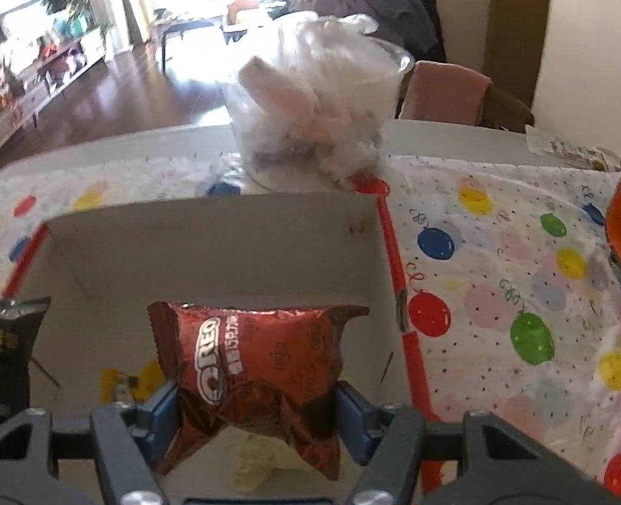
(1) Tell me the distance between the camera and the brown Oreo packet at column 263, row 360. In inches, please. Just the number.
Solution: 4.9
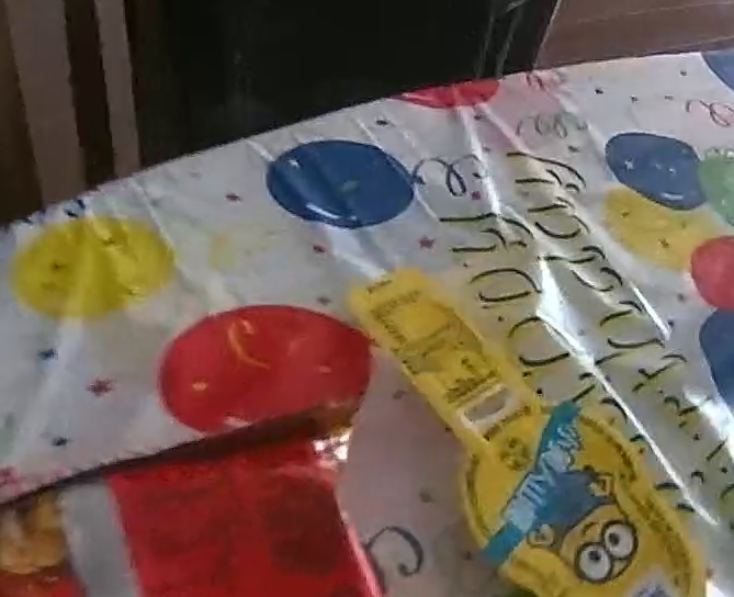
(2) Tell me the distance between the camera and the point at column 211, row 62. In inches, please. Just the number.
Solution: 19.4
